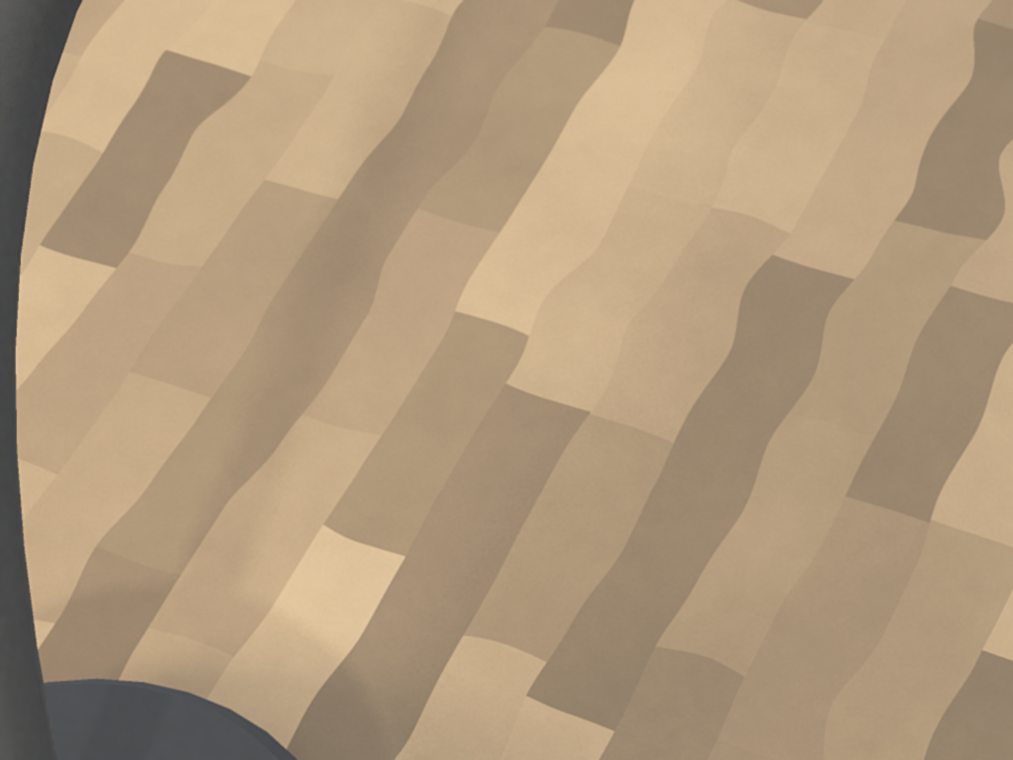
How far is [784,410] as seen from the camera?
0.891 metres

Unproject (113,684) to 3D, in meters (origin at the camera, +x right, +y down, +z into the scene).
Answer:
(-0.093, 0.072, 0.825)

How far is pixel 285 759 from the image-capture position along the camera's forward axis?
2.654 feet

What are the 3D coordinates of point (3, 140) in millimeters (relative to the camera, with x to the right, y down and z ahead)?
(-84, -40, 584)

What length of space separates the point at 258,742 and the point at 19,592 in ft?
0.433

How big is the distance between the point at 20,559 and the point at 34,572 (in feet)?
0.617

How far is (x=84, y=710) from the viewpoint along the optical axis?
0.820 metres

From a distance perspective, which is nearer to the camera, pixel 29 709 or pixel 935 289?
pixel 29 709

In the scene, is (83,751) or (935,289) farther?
(935,289)

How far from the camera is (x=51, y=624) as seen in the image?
860 millimetres

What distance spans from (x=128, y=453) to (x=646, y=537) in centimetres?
13.7

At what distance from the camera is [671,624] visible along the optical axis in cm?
84.8

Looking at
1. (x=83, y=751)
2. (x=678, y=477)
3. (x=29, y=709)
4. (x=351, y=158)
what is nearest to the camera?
(x=29, y=709)

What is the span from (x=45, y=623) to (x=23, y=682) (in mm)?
150

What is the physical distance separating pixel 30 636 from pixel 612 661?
0.184m

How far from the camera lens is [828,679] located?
83.4cm

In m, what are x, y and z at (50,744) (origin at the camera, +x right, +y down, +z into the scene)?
(-0.096, 0.077, 0.736)

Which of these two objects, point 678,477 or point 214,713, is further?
point 678,477

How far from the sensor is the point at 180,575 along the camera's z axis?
0.868 metres

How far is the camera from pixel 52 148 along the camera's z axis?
0.973m

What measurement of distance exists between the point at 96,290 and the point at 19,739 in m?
0.233

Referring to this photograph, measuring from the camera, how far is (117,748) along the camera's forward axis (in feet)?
2.664

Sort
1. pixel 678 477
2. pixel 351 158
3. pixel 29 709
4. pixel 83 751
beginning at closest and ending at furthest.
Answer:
pixel 29 709
pixel 83 751
pixel 678 477
pixel 351 158
